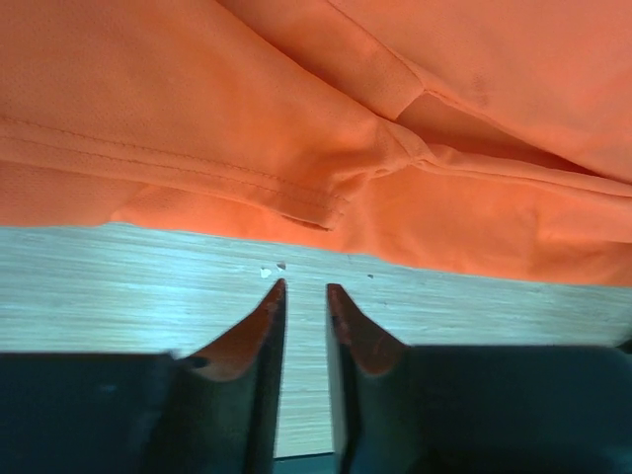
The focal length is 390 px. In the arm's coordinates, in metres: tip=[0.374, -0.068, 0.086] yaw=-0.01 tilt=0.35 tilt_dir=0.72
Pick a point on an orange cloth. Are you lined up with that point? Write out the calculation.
Orange cloth: pixel (444, 135)
Where the gripper would land: (282, 218)
Gap right in the picture ≈ 0.089 m
Gap up in the picture ≈ 0.027 m
Picture right, in the arm's axes = (cos(yaw), sin(yaw)) = (cos(-0.01), sin(-0.01)) = (1.000, -0.010)
Picture up, in the arm's axes = (-sin(yaw), cos(yaw)) = (0.010, 1.000)
Move = gap right × picture right + gap up × picture up = 0.089 × (1.000, -0.010) + 0.027 × (0.010, 1.000) = (0.089, 0.026) m
Target = tip + move = (0.374, -0.068) + (0.089, 0.026) = (0.463, -0.042) m
Distance to move = √(0.089² + 0.026²) = 0.093 m
Lined up (within 0.02 m)? 0.093 ≥ 0.02, so no
